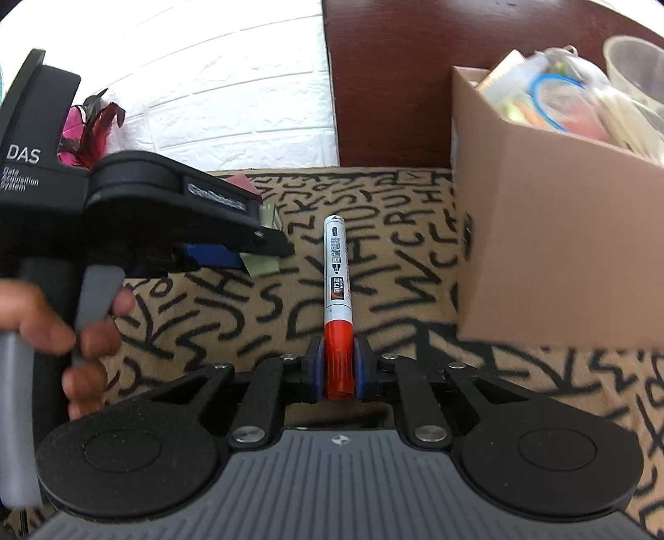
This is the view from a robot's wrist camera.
I'd like to know the distance between pixel column 587, row 249 and pixel column 206, row 516.
(A) 31.7 cm (B) 3.3 cm (C) 7.0 cm (D) 14.9 cm
=> D
Which one is farther, camera-wise: pixel column 587, row 249 or pixel column 206, row 516?
(A) pixel column 206, row 516 (B) pixel column 587, row 249
=> B
Say the depth of pixel column 546, row 203.
(A) 9.6 cm (B) 5.9 cm
=> A
Between pixel column 320, row 358 and pixel column 247, row 281, which is at greater depth?
(A) pixel column 247, row 281 (B) pixel column 320, row 358
=> A
Tell me if pixel column 330, row 186 is beyond 66 cm from the camera.
(A) No (B) Yes
=> A
What distance separates pixel column 406, row 371 from pixel column 330, row 186?
(A) 47.7 cm (B) 25.8 cm
=> B
